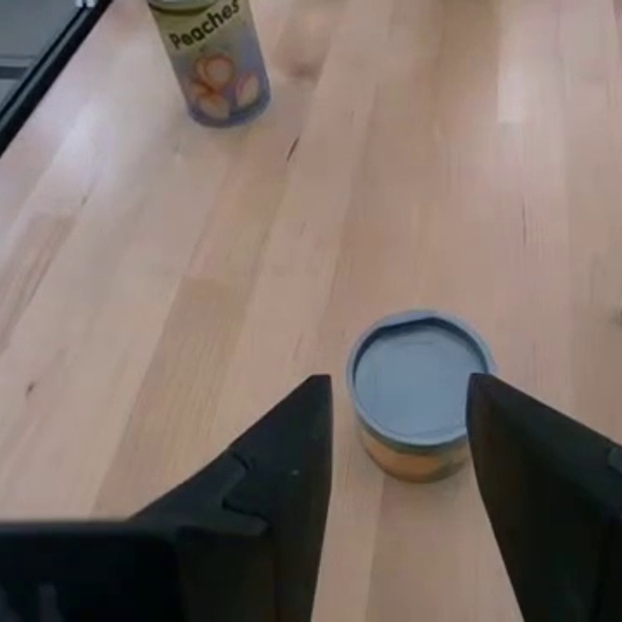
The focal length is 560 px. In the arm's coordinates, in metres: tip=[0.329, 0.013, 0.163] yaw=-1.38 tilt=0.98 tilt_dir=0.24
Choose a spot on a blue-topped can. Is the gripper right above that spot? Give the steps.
Blue-topped can: at (415, 393)
Going straight down, the gripper lands at: (408, 578)
Error right in the picture ≈ 0.006 m
Error up in the picture ≈ 0.062 m
Picture right, in the arm's axes = (cos(yaw), sin(yaw)) = (cos(-1.38), sin(-1.38)) = (0.190, -0.982)
Picture up, in the arm's axes = (-sin(yaw), cos(yaw)) = (0.982, 0.190)
Move = error right × picture right + error up × picture up = 0.006 × (0.190, -0.982) + 0.062 × (0.982, 0.190) = (0.062, 0.006) m
New position = tip + move = (0.329, 0.013) + (0.062, 0.006) = (0.391, 0.019) m
Distance to move = √(0.062² + 0.006²) = 0.062 m
Lined up (within 0.02 m)? 0.062 ≥ 0.02, so no
